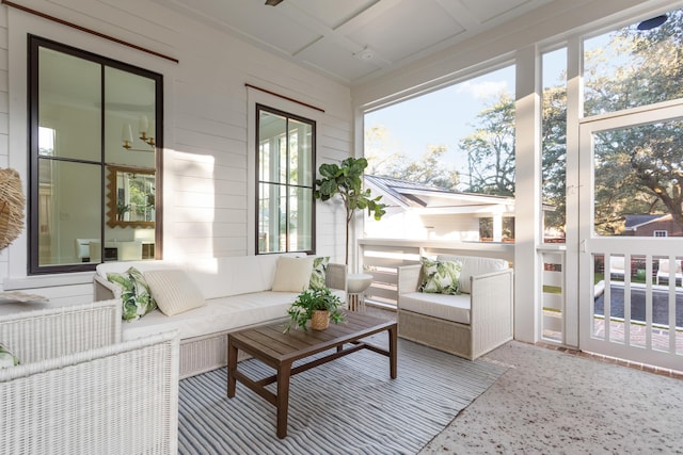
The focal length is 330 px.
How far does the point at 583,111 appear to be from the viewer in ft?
10.0

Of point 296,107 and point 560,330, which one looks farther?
point 296,107

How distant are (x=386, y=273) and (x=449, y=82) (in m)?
2.57

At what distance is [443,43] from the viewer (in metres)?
3.79

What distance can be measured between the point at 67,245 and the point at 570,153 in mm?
4515

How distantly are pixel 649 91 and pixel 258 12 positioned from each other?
11.6 feet

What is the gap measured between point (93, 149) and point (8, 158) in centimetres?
57

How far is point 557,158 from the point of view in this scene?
3.23 meters

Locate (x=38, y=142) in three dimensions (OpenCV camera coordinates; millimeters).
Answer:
(-2337, -660, 2584)

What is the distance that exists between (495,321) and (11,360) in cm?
325

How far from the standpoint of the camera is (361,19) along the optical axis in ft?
11.1

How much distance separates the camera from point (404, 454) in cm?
170

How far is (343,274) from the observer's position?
365cm

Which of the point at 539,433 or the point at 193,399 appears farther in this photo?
the point at 193,399

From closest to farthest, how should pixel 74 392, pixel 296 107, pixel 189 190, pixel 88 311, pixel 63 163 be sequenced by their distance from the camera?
pixel 74 392 < pixel 88 311 < pixel 63 163 < pixel 189 190 < pixel 296 107

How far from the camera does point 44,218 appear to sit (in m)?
2.66

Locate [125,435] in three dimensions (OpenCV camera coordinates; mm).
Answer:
(-683, 658, 1058)

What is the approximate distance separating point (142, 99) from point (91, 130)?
540 millimetres

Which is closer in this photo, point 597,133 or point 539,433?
point 539,433

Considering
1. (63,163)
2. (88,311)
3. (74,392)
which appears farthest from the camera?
(63,163)

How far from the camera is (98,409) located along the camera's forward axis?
40.0 inches

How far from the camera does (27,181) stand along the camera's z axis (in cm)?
250

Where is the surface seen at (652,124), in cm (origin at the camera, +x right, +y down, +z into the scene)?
(255, -85, 274)
